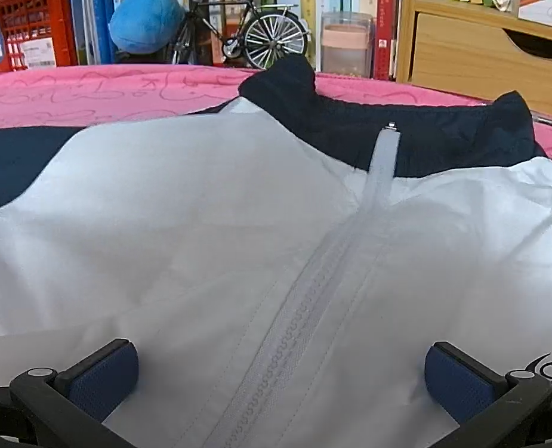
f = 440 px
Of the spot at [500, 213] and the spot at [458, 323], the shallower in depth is the spot at [458, 323].
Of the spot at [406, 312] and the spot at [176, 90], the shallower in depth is the spot at [406, 312].
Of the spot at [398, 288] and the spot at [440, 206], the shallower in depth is the spot at [398, 288].
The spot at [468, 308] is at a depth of 14 cm.
